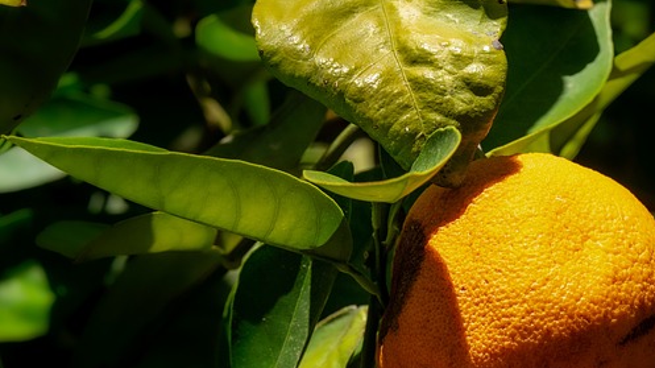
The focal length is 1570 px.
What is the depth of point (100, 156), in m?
0.351
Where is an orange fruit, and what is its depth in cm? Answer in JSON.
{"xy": [526, 311], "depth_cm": 35.9}
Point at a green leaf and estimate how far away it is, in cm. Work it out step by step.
Position in the image: (206, 190)
Edges: (11, 137), (348, 232)
Apparent size = √((348 - 11)² + (232 - 137)²) = 350 px
True size ≈ 8.2 cm
Depth = focal length × true size / apparent size = 1570 × 8.2 / 350 = 36.8 cm
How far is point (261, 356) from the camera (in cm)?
42.1
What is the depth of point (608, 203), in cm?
37.5
